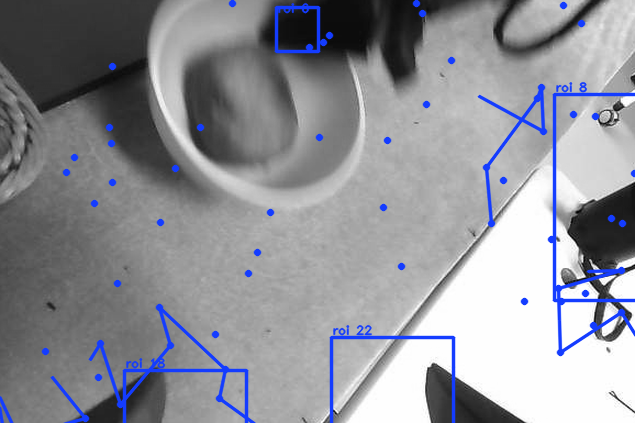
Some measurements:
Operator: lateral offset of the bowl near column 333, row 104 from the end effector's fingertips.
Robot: right: 0.023 m
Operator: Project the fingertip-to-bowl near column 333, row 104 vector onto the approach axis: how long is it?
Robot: approximately 0.240 m
